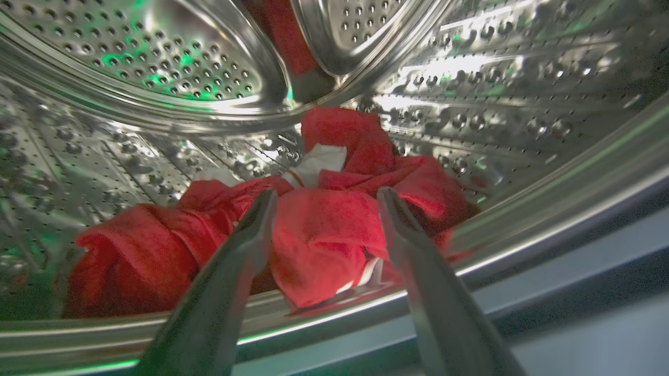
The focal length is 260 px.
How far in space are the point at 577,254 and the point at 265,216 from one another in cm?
13.0

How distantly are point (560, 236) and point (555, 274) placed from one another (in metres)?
0.017

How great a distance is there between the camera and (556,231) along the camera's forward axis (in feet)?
0.366

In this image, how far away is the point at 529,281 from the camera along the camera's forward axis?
0.366ft

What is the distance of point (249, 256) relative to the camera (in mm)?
82

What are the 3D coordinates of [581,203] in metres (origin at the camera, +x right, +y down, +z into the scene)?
(0.111, 0.010, 0.110)

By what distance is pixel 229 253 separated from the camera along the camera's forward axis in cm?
7.9

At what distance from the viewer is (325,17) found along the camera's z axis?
0.951 feet

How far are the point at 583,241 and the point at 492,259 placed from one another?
0.120 ft

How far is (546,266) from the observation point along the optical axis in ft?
0.360

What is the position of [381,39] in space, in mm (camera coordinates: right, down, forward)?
(61, -177, 319)

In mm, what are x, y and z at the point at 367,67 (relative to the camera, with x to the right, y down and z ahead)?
(47, -151, 339)

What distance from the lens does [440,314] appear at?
6.2 centimetres

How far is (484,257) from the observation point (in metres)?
0.122

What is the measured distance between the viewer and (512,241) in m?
0.120

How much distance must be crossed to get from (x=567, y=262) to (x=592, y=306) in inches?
0.71
